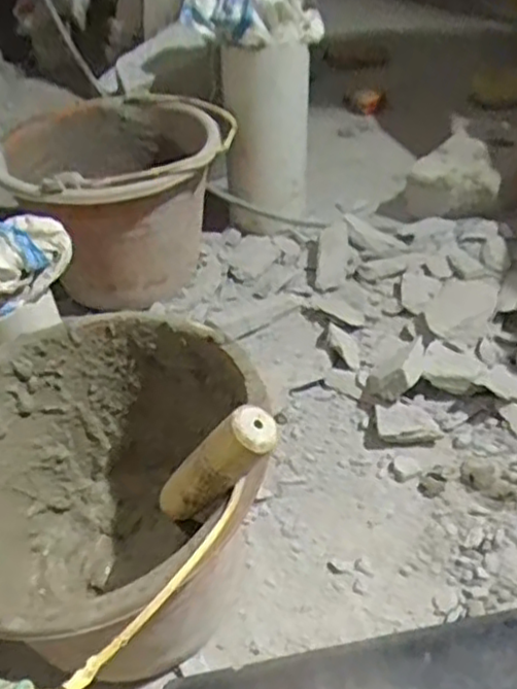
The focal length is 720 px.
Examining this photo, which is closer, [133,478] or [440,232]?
[133,478]

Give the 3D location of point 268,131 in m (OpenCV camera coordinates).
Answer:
(0.013, -0.289, 0.983)

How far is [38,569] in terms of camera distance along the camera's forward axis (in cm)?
64.9

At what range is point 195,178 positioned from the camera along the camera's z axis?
858 mm

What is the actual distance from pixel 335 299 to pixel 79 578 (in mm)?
465

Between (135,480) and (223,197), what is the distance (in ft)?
1.687

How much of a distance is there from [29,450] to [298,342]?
0.360 m

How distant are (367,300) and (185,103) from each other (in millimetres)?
367

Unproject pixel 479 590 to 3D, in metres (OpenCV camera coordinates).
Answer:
(0.185, 0.206, 0.595)

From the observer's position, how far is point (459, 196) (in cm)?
101.3

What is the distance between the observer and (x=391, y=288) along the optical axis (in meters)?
0.910

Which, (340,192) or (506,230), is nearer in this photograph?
(506,230)

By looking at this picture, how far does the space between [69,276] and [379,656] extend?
61.6 centimetres

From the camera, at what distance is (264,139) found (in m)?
0.991

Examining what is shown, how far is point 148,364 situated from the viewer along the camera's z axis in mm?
637

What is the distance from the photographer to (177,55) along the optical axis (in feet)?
3.246

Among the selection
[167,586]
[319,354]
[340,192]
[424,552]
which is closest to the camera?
[167,586]

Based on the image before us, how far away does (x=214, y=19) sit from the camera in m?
0.923

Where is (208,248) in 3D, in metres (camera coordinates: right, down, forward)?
(-0.072, -0.137, 1.033)

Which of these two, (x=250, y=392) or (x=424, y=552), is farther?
(x=424, y=552)

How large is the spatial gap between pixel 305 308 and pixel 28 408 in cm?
40.6

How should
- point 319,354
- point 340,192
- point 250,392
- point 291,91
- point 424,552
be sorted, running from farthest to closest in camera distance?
point 340,192
point 291,91
point 319,354
point 424,552
point 250,392

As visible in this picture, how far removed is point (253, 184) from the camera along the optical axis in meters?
1.036
